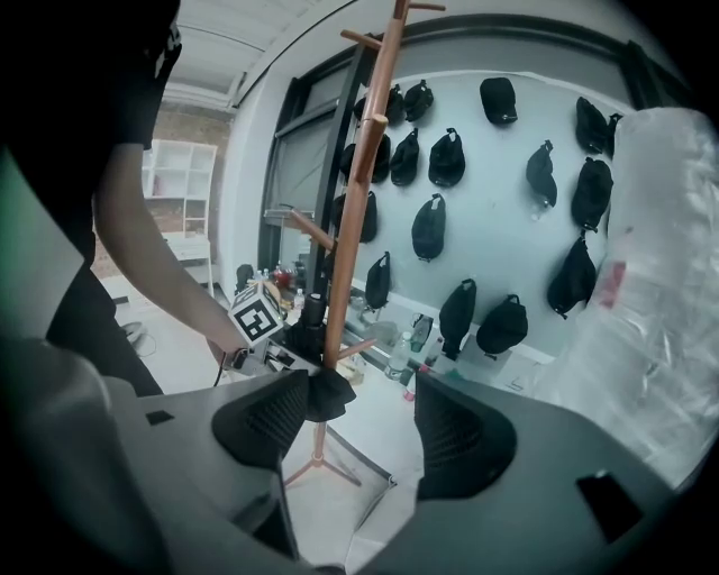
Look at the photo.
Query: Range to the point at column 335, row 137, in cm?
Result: 76.8 cm
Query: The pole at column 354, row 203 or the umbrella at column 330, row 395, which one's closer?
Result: the pole
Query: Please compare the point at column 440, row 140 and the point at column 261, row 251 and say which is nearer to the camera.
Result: the point at column 440, row 140
